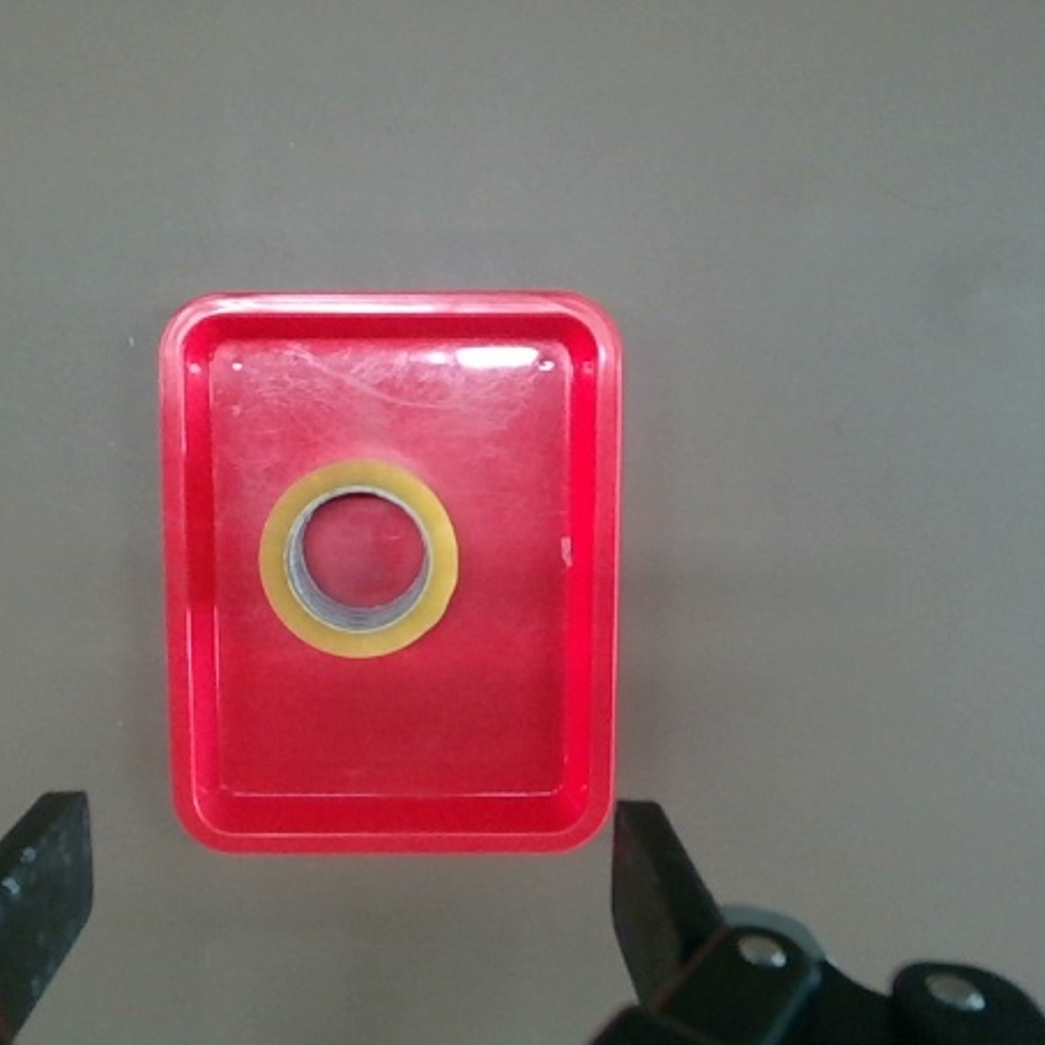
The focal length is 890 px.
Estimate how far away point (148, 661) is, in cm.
55.6
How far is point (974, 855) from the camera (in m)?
0.564
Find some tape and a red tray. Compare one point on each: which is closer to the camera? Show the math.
Tape: at (328, 624), depth ≈ 50.2 cm
Red tray: at (440, 728), depth ≈ 55.7 cm
Depths: 50.2 < 55.7
Answer: tape
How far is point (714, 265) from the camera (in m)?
0.533
